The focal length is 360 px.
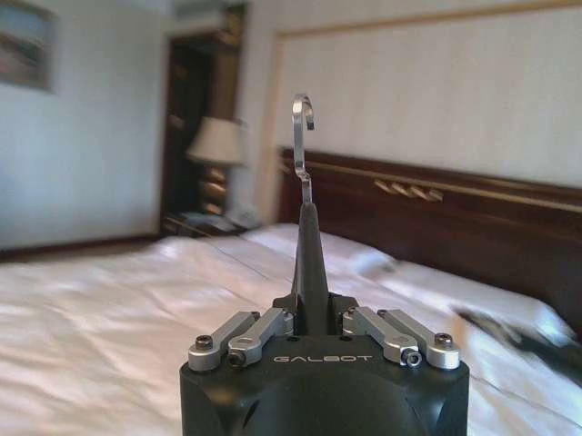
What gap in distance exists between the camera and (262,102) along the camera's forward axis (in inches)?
107.45

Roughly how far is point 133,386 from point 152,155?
3.258 m

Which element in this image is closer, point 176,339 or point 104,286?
point 176,339

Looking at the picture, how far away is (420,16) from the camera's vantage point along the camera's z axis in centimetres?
194.2

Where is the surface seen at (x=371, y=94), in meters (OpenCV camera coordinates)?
(0.474, -0.773, 2.156)

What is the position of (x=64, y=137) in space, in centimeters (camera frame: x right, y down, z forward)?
(-196.7, -73.3, 305.4)

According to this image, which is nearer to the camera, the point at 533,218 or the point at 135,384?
the point at 135,384

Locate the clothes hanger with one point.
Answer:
(298,143)

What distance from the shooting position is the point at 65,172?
3.119 metres

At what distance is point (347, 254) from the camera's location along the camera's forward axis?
194.1cm

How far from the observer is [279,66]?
8.510 feet

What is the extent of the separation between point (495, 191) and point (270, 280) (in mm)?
1161

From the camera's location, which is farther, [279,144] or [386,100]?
[279,144]

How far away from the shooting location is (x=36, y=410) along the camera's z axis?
721mm

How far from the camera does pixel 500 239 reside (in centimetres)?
172.4

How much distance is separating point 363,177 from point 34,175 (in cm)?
269.6

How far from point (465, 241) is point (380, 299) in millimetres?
746

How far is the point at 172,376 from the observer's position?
87.6 centimetres
